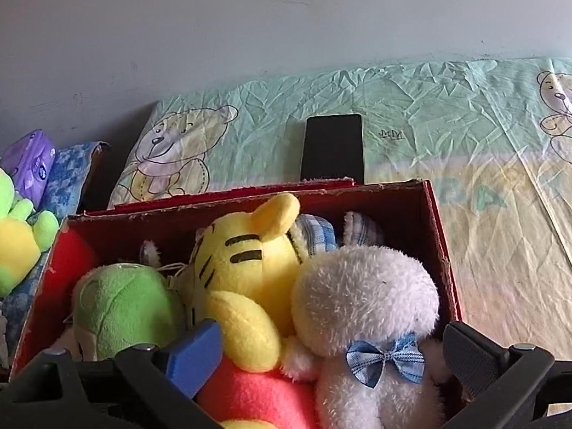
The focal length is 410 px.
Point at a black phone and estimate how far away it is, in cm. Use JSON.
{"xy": [333, 139], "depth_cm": 49.8}
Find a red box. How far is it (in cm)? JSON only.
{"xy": [90, 240], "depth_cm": 30.4}
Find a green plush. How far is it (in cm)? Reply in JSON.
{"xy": [123, 304], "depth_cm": 19.6}
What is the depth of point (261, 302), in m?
0.21
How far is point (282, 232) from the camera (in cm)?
22.3
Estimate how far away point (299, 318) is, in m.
0.20
